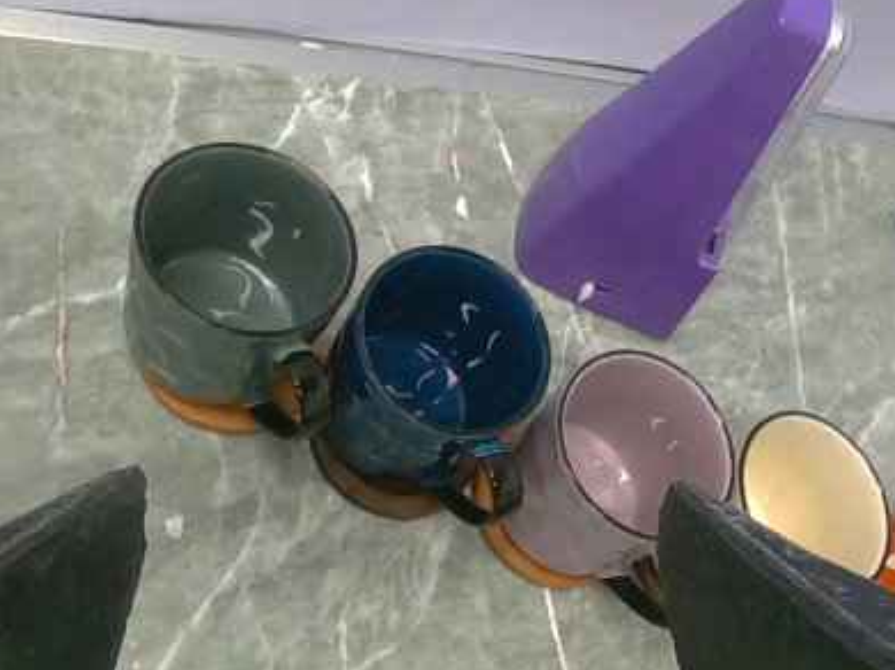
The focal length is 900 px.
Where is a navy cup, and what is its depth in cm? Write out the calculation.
Location: (441, 363)
Edges: (413, 490), (466, 250)
Apparent size = sqrt((466 - 413)^2 + (490 - 250)^2) = 246 px
Actual size: about 11.4 cm
Depth = focal length * actual size / apparent size = 900 * 11.4 / 246 = 41.7 cm
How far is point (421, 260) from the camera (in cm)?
39.4
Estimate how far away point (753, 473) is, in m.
0.441
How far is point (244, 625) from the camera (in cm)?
39.3
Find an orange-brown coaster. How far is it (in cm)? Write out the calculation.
Location: (388, 501)
Edges: (314, 459), (422, 515)
Apparent size = sqrt((422 - 314)^2 + (515 - 459)^2) = 122 px
Actual size: about 5.9 cm
Depth = focal length * actual size / apparent size = 900 * 5.9 / 122 = 43.5 cm
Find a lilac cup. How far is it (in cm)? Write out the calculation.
Location: (629, 430)
Edges: (511, 539), (705, 392)
Apparent size = sqrt((705 - 511)^2 + (539 - 392)^2) = 243 px
Actual size: about 11.5 cm
Depth = focal length * actual size / apparent size = 900 * 11.5 / 243 = 42.6 cm
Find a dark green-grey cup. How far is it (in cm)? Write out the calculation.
Location: (242, 269)
Edges: (216, 404), (261, 149)
Apparent size = sqrt((261 - 216)^2 + (404 - 149)^2) = 259 px
Actual size: about 11.3 cm
Depth = focal length * actual size / apparent size = 900 * 11.3 / 259 = 39.3 cm
